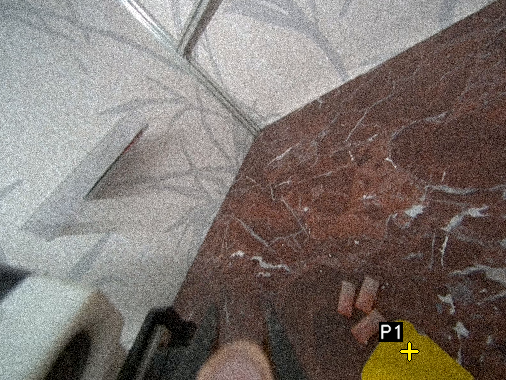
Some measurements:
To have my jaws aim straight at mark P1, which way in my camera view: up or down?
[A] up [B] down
B

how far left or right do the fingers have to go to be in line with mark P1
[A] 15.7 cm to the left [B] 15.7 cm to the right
B

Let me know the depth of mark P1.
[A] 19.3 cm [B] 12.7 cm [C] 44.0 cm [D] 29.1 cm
A

